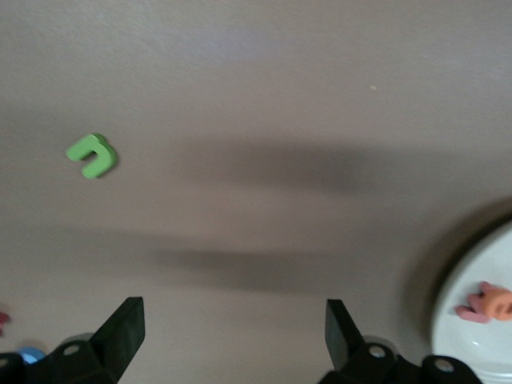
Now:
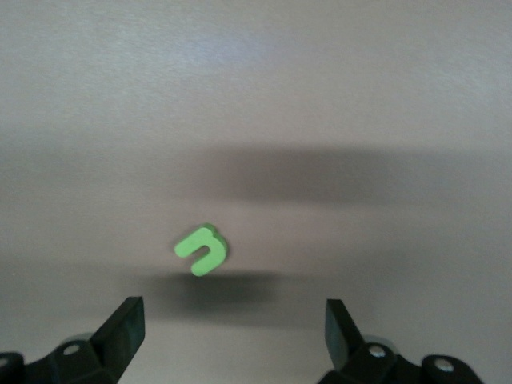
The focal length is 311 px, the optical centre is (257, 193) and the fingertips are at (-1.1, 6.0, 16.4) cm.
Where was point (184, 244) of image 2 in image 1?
[74, 148]
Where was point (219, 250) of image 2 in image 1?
[105, 155]
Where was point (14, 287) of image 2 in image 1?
out of view
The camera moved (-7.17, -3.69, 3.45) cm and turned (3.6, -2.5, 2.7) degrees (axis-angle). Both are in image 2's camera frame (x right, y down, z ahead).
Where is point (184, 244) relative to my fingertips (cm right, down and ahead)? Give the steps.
In image 1: (74, 148)
Lens distortion: small
Without the rotation = (74, 148) rotated by (-3.6, 2.5, -2.7) degrees = (91, 177)
Parallax in x = 91 - 184 = -93 px
Pixels from centre = 91 - 257 = -166 px
Depth = (focal length × move right - pixels from centre × move ahead) / parallax = (311 × (-7.17) - (-166) × 3.45) / (-93) = (-2229.87 - (-572.7)) / (-93) = -1657.17 / (-93) = 17.8 cm
Right of the camera = (x - centre x) × depth / focal length = (184 - 257) × 17.8 / 311 = -4.2 cm
Down from the camera = (y - centre y) × depth / focal length = (244 - 193) × 17.8 / 311 = 2.9 cm
From the fingertips = (right, down, depth) - fingertips = (-4.2, 2.9, 17.8) - (-1.1, 6.0, 16.4) = (-3.1, -3.1, 1.4) cm
Would the fingertips close on that exact spot? no
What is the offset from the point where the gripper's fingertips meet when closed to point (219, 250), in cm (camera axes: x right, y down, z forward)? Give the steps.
In image 1: (105, 155)
Lens distortion: small
Without the rotation = (105, 155) rotated by (-3.6, 2.5, -2.7) degrees = (121, 182)
Parallax in x = 121 - 219 = -98 px
Pixels from centre = 121 - 257 = -136 px
Depth = (focal length × move right - pixels from centre × move ahead) / parallax = (311 × (-7.17) - (-136) × 3.45) / (-98) = (-2229.87 - (-469.2)) / (-98) = -1760.67 / (-98) = 18.0 cm
Right of the camera = (x - centre x) × depth / focal length = (219 - 257) × 18.0 / 311 = -2.2 cm
Down from the camera = (y - centre y) × depth / focal length = (250 - 193) × 18.0 / 311 = 3.3 cm
From the fingertips = (right, down, depth) - fingertips = (-2.2, 3.3, 18.0) - (-1.1, 6.0, 16.4) = (-1.1, -2.7, 1.6) cm
Would the fingertips close on that exact spot? no
